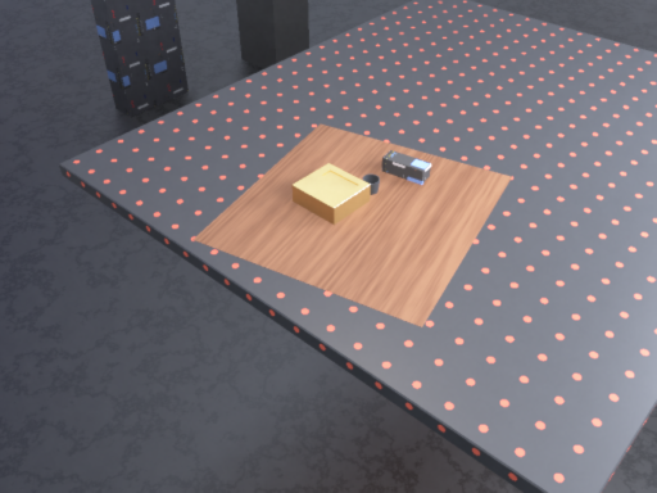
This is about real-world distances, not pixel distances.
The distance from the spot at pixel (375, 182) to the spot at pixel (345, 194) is 9.6 cm.
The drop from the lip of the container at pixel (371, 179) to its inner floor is 2.2 cm.
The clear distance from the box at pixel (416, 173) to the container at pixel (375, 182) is 5.0 cm.
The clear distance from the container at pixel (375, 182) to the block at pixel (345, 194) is 0.9 cm.
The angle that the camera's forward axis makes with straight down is 50 degrees.
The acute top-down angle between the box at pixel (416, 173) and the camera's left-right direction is 33 degrees.
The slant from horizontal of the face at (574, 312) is 0 degrees.
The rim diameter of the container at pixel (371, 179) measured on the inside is 2.9 cm.
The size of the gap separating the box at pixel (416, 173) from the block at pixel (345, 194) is 8.8 cm.
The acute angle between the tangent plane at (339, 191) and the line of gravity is 87 degrees.
